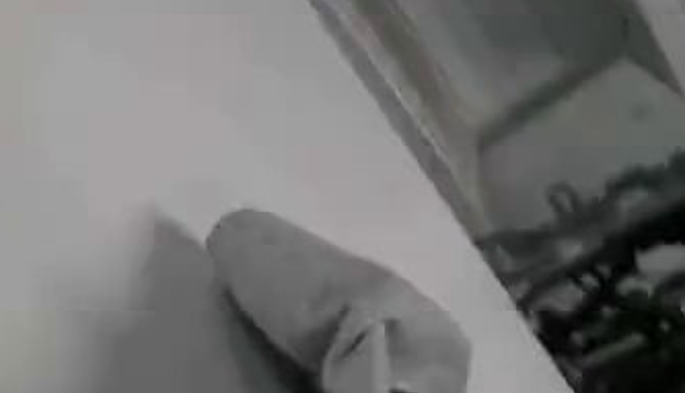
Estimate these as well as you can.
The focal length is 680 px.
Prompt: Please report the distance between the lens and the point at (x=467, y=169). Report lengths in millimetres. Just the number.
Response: 1147

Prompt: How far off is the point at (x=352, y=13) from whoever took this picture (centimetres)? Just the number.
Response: 103.2

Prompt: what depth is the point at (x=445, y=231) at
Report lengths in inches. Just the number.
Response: 22.8

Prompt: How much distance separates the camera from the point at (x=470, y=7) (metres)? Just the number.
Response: 1.268

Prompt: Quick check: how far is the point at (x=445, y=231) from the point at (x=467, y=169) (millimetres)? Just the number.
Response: 586

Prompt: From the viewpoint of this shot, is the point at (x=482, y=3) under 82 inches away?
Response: Yes.

